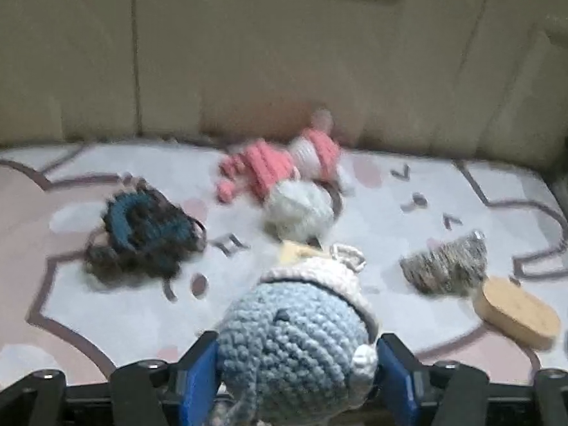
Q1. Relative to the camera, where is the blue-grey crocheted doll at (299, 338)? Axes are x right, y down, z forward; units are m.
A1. (0.000, 0.028, 0.125)

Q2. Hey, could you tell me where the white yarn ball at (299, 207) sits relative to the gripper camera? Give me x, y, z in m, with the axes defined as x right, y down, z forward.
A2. (0.001, -0.022, 0.430)

